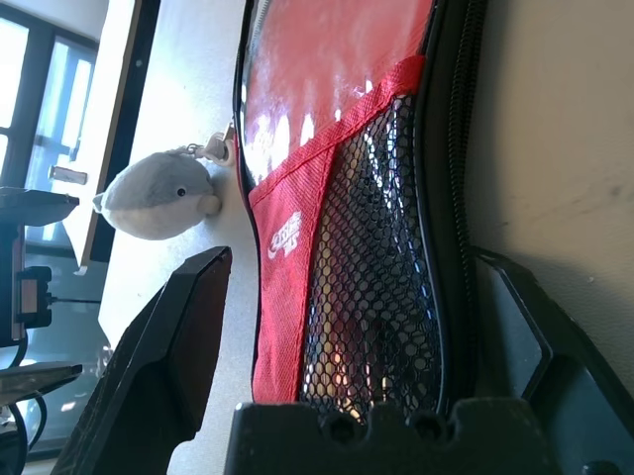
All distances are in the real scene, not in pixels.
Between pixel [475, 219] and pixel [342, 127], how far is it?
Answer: 2.4 inches
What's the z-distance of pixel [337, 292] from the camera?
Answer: 5.2 inches
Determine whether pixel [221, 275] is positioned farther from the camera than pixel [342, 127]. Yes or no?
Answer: No
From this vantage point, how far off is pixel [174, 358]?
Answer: 2.9 inches
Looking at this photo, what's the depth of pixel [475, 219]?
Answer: 4.6 inches
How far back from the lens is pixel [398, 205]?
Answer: 4.6 inches
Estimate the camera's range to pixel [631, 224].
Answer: 3.2 inches
